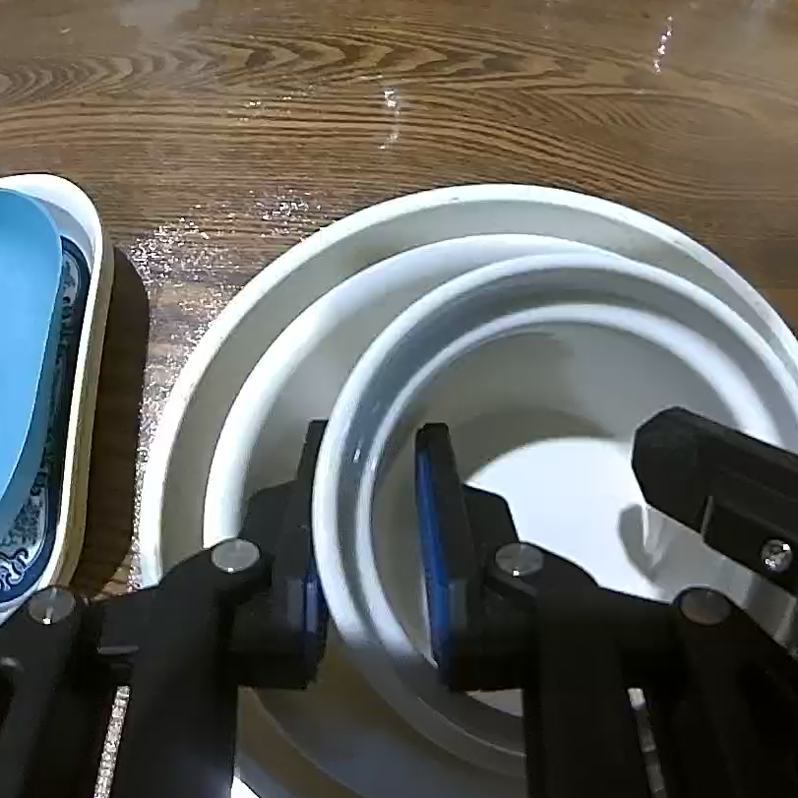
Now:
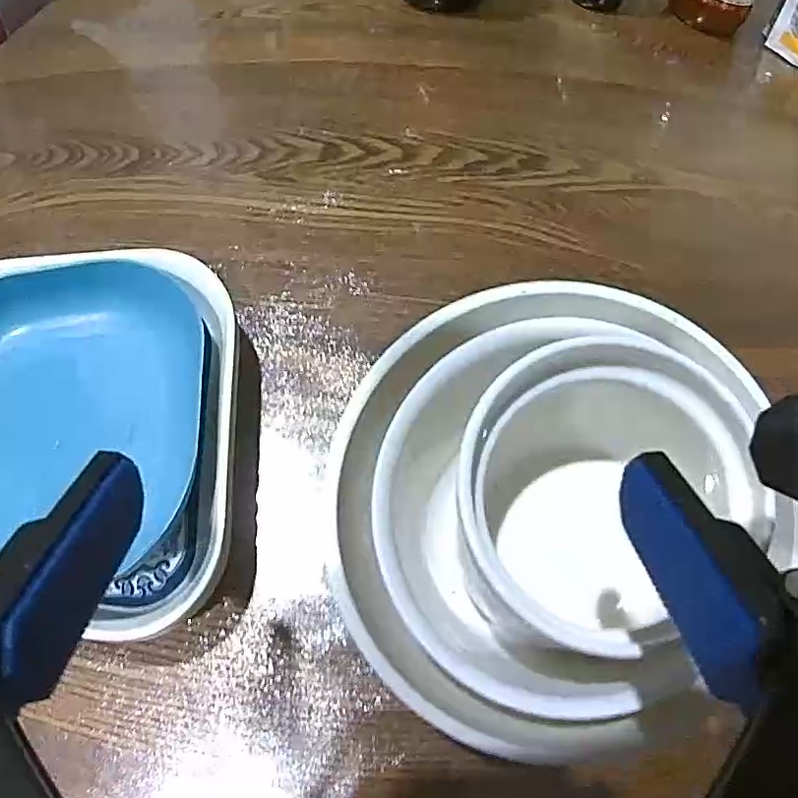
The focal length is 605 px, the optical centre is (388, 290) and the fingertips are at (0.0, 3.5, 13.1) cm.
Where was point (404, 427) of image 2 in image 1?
[271, 386]
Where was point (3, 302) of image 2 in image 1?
out of view
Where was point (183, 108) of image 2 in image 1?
[108, 25]
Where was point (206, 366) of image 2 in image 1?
[63, 309]
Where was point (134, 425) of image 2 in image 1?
out of view
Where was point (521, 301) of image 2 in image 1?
[455, 212]
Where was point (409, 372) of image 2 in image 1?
[286, 307]
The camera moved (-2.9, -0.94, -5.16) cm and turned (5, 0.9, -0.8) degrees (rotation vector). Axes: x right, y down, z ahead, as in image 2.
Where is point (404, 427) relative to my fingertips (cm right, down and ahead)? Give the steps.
In image 1: (271, 386)
Lens distortion: small
Corrected for the turn = (271, 386) rotated by (-5, -0.9, 0.8) degrees = (257, 440)
Disparity in x = 257 - 404 = -147 px
Pixels from centre = 257 - 388 = -131 px
Depth = (focal length * move right - pixels from centre * move ahead) / disparity = (605 * (-2.9) - (-131) * (-5.16)) / (-147) = (-1754.5 - 675.96) / (-147) = -2430.46 / (-147) = 16.5 cm
Right of the camera = (x - centre x) * depth / focal length = (404 - 388) * 16.5 / 605 = 0.4 cm
Down from the camera = (y - centre y) * depth / focal length = (427 - 290) * 16.5 / 605 = 3.7 cm
Offset = (right, down, depth) - fingertips = (0.4, 3.7, 16.5) - (0.0, 3.5, 13.1) = (0.4, 0.2, 3.4) cm
Between the fingers? no
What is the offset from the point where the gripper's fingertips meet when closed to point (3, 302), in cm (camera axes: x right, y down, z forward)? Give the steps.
In image 1: out of view, so can't triangulate
Depth ~ 21.2 cm
Right of the camera ~ -15.8 cm
Down from the camera ~ 0.5 cm
Offset = (right, down, depth) - fingertips = (-15.8, 0.5, 21.2) - (0.0, 3.5, 13.1) = (-15.8, -3.0, 8.1) cm
Between the fingers? no
